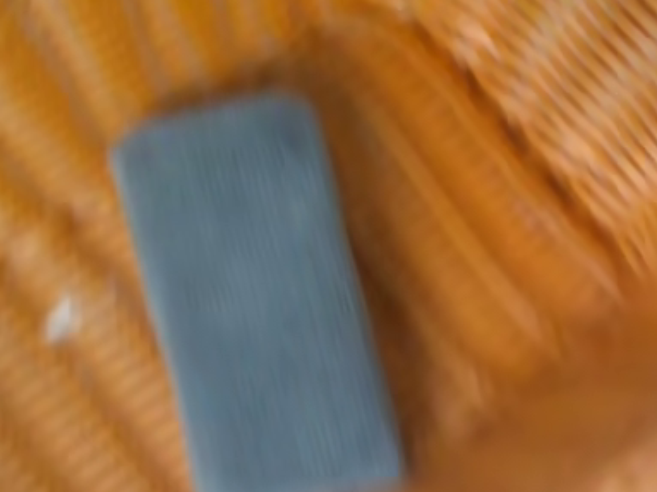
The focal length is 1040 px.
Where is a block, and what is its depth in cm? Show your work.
Pixel: (254, 306)
Endpoints: (158, 336), (361, 284)
Size in pixels = √((361 - 158)² + (336 - 284)²) = 210 px
Real size ≈ 5.7 cm
Depth = focal length × real size / size in pixels = 1040 × 5.7 / 210 = 28.2 cm
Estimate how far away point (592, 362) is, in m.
0.29
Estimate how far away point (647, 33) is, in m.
0.25
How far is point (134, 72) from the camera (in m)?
0.28
